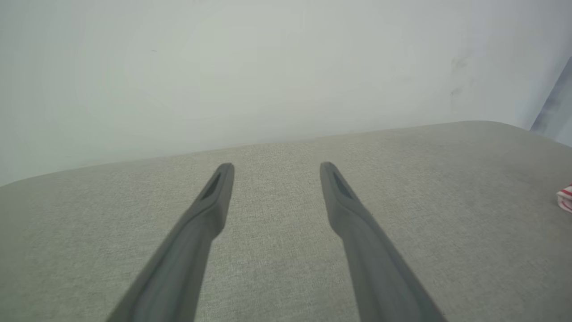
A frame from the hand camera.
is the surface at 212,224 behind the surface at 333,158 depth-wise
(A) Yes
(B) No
B
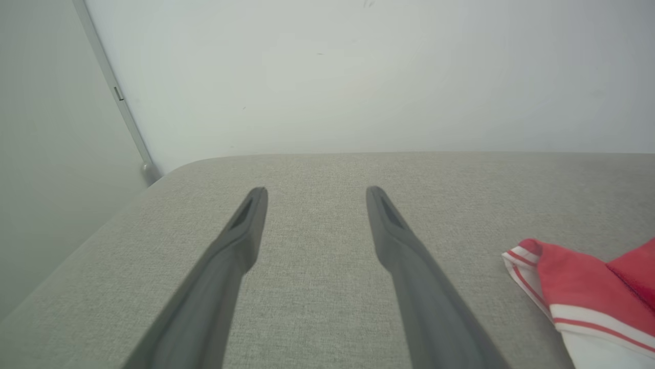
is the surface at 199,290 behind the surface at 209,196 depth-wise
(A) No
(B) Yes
A
